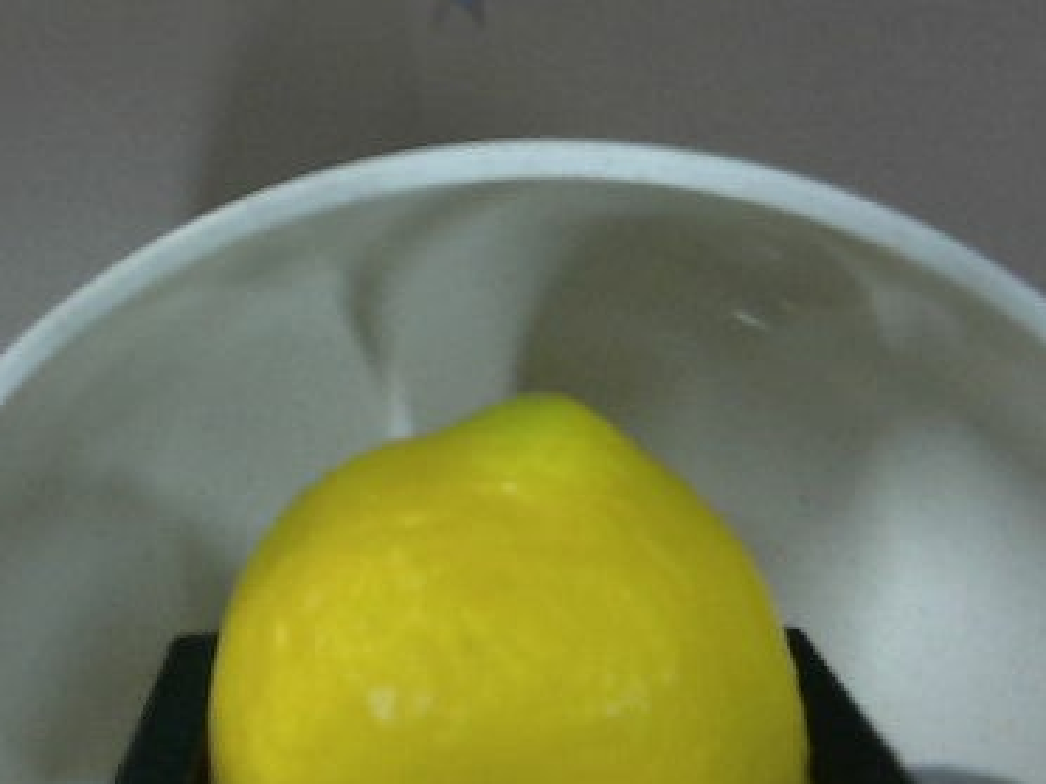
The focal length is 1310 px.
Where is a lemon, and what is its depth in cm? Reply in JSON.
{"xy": [504, 675], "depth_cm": 12.3}
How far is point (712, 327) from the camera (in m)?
0.192
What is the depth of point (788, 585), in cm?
20.2
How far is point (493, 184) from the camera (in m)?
0.186
